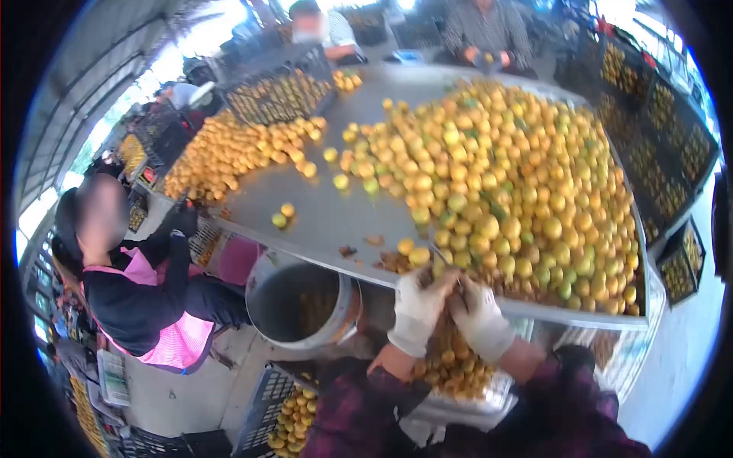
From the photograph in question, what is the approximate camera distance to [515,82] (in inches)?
32.06

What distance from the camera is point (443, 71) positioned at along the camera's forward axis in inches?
38.14

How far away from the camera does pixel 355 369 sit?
306 millimetres

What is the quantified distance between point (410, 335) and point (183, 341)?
0.725 meters

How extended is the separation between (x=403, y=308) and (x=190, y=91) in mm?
3451

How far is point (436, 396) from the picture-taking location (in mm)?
503

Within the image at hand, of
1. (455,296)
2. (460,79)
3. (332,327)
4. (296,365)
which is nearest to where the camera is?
(455,296)

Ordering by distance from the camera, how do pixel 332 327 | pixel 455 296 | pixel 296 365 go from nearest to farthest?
pixel 455 296 → pixel 332 327 → pixel 296 365

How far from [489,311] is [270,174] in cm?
85.1

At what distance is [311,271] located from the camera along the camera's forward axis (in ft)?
2.681

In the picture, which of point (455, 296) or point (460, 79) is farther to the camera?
point (460, 79)

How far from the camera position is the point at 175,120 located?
172.3 cm

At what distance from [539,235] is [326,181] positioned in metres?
0.651

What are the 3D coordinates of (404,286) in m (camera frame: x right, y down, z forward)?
(0.041, 0.082, 0.308)

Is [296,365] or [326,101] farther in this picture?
[326,101]

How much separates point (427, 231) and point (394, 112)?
512mm

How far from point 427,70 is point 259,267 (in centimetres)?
121.2

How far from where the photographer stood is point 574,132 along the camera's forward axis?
18.41 inches

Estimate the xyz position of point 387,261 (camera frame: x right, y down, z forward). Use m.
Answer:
(0.030, 0.081, 0.519)

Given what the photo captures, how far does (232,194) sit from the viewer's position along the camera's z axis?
0.812 metres

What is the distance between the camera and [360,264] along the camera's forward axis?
52.7 cm

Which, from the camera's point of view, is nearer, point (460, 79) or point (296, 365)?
point (296, 365)

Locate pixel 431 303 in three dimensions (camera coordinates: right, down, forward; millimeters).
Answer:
(71, 96, 270)
